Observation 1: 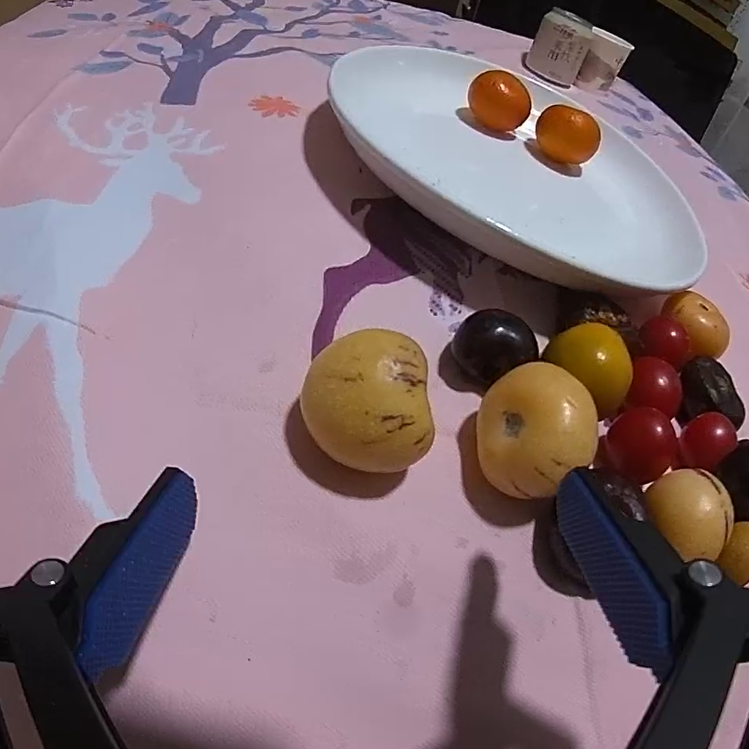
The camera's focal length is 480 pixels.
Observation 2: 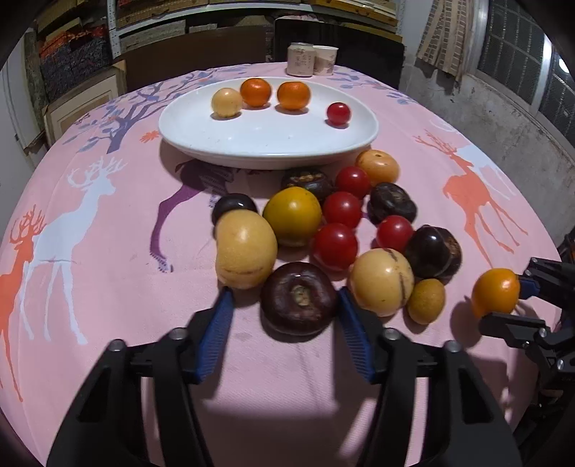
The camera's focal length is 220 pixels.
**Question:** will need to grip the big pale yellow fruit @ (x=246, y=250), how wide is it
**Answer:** 3.1 cm

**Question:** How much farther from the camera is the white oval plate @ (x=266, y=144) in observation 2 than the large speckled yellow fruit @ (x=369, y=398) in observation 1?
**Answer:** 8.7 cm

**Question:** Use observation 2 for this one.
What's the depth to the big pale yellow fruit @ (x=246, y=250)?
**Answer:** 10.5 cm

